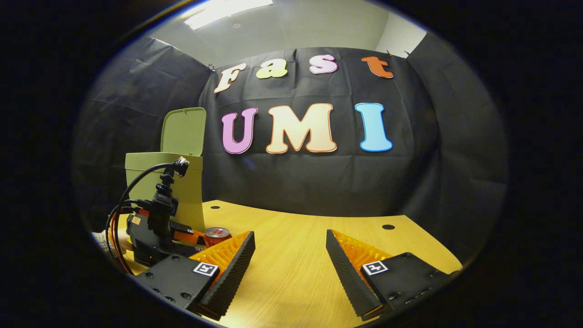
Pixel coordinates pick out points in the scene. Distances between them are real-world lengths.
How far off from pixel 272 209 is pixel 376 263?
0.792 m

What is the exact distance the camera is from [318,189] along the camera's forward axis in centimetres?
71.9

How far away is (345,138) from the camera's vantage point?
2.269 ft

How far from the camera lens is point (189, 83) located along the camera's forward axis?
0.860m

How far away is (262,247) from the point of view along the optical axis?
0.353 meters

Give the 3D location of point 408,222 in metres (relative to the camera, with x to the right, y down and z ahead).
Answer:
(0.511, 0.270, 0.440)

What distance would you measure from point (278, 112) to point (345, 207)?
71.1 centimetres

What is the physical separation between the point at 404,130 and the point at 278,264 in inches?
33.24

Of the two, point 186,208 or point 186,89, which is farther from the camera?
point 186,89

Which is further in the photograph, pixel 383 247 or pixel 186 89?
pixel 186 89

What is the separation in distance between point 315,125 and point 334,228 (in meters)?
0.577

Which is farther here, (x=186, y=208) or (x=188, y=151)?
(x=188, y=151)

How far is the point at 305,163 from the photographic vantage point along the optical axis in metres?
0.747

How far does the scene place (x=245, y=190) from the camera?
0.872m

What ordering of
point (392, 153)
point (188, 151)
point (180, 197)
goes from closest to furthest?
point (180, 197)
point (188, 151)
point (392, 153)

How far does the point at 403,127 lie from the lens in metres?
0.578

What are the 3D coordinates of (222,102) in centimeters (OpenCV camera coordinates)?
(-56.8, -60.6, 99.1)

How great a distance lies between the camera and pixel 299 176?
75.5cm

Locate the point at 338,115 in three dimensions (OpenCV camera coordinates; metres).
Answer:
(0.252, -0.318, 0.716)

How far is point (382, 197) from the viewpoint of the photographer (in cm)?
60.4

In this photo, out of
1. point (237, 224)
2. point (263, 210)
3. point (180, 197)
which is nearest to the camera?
point (180, 197)

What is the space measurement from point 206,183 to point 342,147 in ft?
3.336

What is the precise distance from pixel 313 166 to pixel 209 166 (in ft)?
2.585
